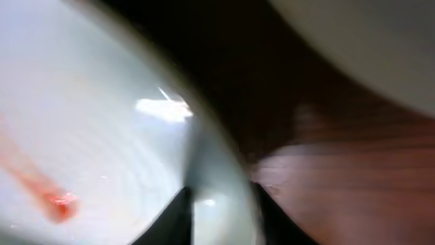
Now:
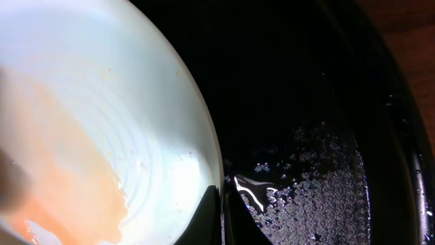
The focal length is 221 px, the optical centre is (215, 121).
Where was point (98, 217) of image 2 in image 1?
out of view
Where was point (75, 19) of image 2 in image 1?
out of view
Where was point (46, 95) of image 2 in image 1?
out of view
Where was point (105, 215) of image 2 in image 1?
out of view
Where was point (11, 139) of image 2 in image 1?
out of view
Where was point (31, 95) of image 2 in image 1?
out of view
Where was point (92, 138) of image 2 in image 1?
out of view
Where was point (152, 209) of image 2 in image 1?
out of view
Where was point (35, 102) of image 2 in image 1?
out of view
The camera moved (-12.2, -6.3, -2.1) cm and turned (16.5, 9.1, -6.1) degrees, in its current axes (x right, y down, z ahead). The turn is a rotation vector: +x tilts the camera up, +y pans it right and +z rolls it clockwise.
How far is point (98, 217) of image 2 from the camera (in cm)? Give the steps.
Same point in image 1: out of view, so can't triangulate
Estimated depth ≈ 13.1 cm
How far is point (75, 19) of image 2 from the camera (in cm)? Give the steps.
Same point in image 1: out of view, so can't triangulate
Estimated depth ≈ 11.0 cm
